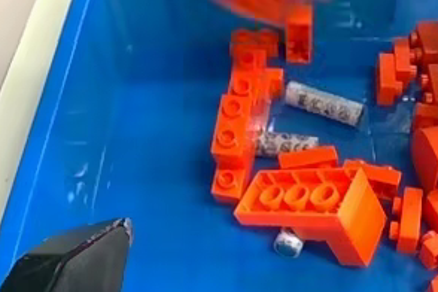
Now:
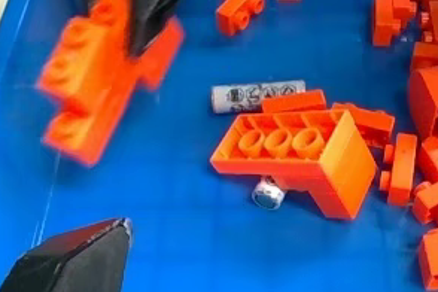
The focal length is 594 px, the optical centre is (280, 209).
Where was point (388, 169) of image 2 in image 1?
[396, 219]
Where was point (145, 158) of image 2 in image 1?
[172, 210]
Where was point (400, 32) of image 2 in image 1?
[402, 92]
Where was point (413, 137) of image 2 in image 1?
[419, 191]
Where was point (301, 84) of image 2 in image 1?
[315, 141]
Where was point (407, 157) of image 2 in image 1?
[414, 208]
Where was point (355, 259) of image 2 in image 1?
out of view
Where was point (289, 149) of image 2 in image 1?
[308, 203]
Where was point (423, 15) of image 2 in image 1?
[423, 77]
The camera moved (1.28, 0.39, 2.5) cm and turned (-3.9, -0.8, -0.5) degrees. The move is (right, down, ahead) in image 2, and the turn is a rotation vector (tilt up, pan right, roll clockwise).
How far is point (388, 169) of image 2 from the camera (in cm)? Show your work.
Same point in image 1: (396, 219)
Lens distortion: small
Without the rotation = (396, 219) rotated by (3.9, 0.8, 0.5) degrees = (405, 180)
Shift in x = 405 − 388 = 17 px
Pixels from centre = 405 − 280 = 125 px
Depth = (focal length × move right − pixels from centre × move ahead) ÷ shift = (594 × 1.28 − 125 × 2.5) ÷ 17 = (760.32 − 312.5) ÷ 17 = 447.82 ÷ 17 = 26.3 cm
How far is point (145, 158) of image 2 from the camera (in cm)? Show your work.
Same point in image 1: (172, 210)
Lens distortion: small
Without the rotation = (172, 210) rotated by (3.9, 0.8, 0.5) degrees = (180, 169)
Shift in x = 180 − 145 = 35 px
Pixels from centre = 180 − 280 = -100 px
Depth = (focal length × move right − pixels from centre × move ahead) ÷ shift = (594 × 1.28 − (-100) × 2.5) ÷ 35 = (760.32 − (-250)) ÷ 35 = 1010.32 ÷ 35 = 28.9 cm
